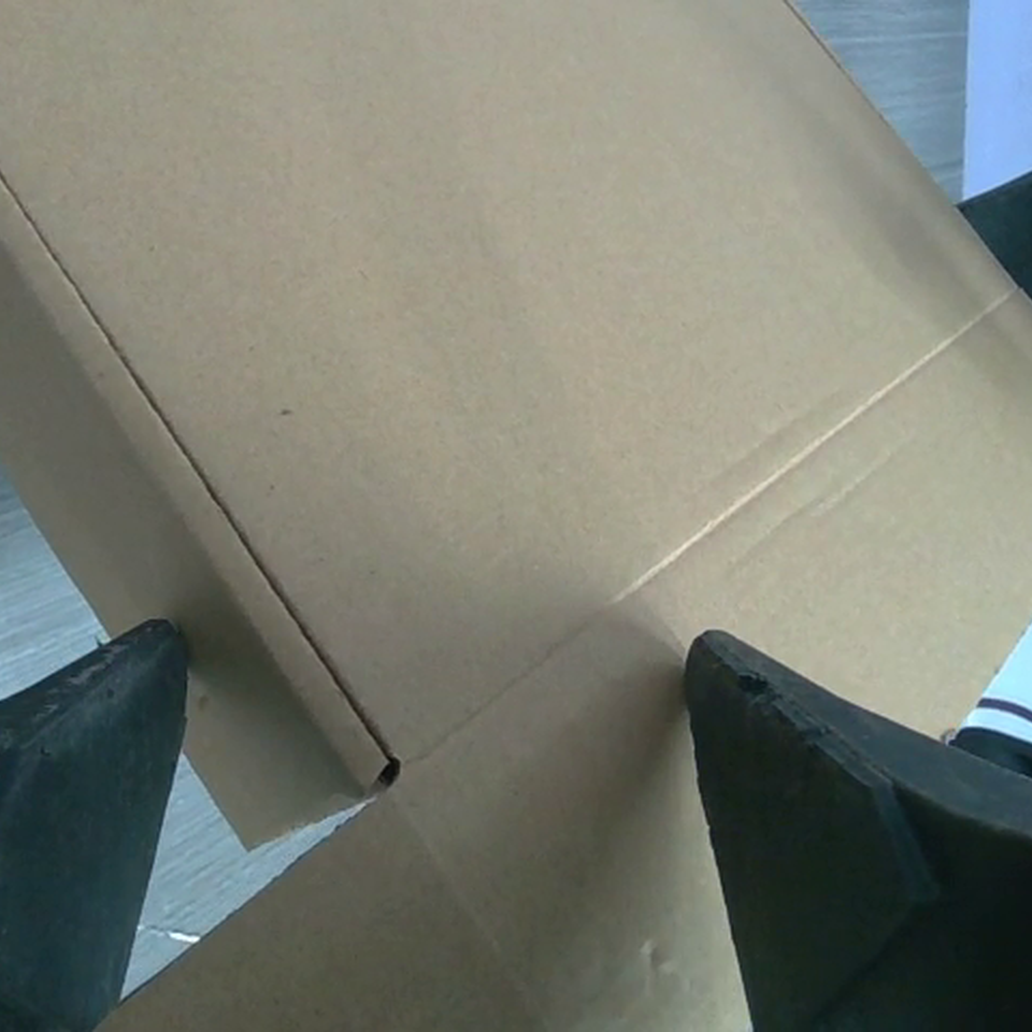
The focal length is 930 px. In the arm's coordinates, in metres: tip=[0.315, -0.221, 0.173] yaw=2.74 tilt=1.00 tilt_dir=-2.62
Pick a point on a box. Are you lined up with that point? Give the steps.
Box: pixel (497, 353)
Going straight down, the gripper lands at: (433, 632)
Offset right in the image ≈ 0.019 m
Offset up in the image ≈ 0.045 m
Image right, in the arm's axes = (cos(yaw), sin(yaw)) = (cos(2.74), sin(2.74)) = (-0.920, 0.391)
Image up, in the arm's axes = (-sin(yaw), cos(yaw)) = (-0.391, -0.920)
Move = offset right * image right + offset up * image up = 0.019 * (-0.920, 0.391) + 0.045 * (-0.391, -0.920) = (-0.035, -0.034) m
New position = tip + move = (0.315, -0.221) + (-0.035, -0.034) = (0.280, -0.255) m
Distance to move = sqrt((-0.035)^2 + (-0.034)^2) = 0.049 m
Lined up (within 0.02 m)? 0.049 >= 0.02, so no
